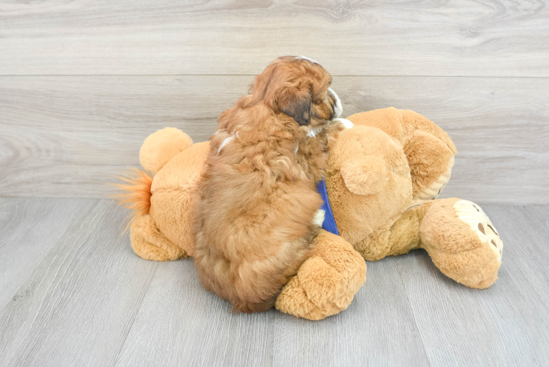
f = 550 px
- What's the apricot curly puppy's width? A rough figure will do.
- Somewhere near 0.13 m.
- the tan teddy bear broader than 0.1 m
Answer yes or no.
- yes
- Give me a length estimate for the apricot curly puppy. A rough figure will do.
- Best guess, 0.28 m.
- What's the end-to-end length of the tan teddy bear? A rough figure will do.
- Best guess, 0.44 m.
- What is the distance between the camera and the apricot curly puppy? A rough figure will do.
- It's roughly 0.58 m from the lens.
